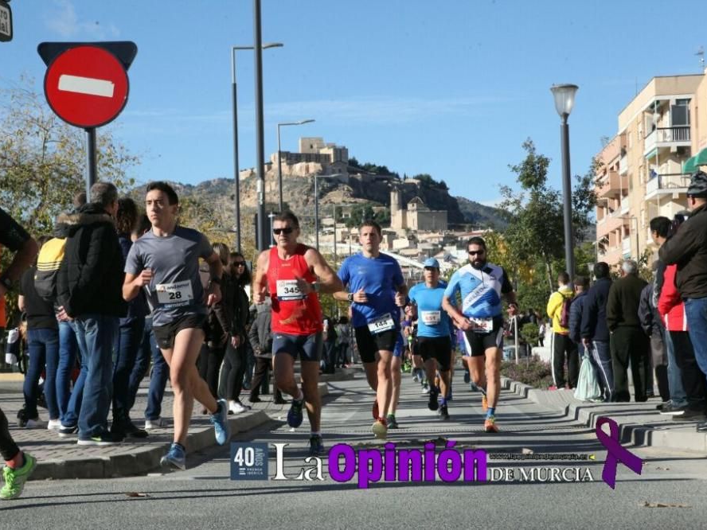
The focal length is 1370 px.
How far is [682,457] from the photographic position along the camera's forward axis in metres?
10.1

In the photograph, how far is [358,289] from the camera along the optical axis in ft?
41.4

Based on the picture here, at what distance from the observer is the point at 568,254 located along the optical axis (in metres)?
23.1

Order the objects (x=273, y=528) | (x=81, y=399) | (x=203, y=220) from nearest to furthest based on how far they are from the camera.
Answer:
(x=273, y=528)
(x=81, y=399)
(x=203, y=220)

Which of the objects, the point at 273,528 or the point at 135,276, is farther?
the point at 135,276

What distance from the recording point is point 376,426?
11767 millimetres

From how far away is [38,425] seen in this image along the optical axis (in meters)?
13.5

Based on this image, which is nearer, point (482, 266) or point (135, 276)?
point (135, 276)

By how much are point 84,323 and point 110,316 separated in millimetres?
203

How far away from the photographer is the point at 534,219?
47.8 m

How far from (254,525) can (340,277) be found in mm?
6148

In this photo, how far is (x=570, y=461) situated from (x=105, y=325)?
353 centimetres

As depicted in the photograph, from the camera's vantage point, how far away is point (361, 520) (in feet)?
21.5

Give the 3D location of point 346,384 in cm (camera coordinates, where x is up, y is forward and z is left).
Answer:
(-267, 3050, 15)

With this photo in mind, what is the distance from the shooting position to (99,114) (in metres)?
10.2

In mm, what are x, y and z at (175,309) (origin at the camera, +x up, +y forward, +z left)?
(-308, 9367, 1218)

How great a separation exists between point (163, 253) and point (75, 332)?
1922 millimetres

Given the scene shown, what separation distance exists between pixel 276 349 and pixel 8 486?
11.6 feet

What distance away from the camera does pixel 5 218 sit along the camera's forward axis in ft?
25.5

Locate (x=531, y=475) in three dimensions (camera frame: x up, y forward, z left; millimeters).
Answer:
(-1301, 8468, -1099)

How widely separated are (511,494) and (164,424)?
6426 millimetres

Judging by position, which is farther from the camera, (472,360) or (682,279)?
(472,360)

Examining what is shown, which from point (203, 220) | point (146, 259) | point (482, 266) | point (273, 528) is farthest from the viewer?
point (203, 220)
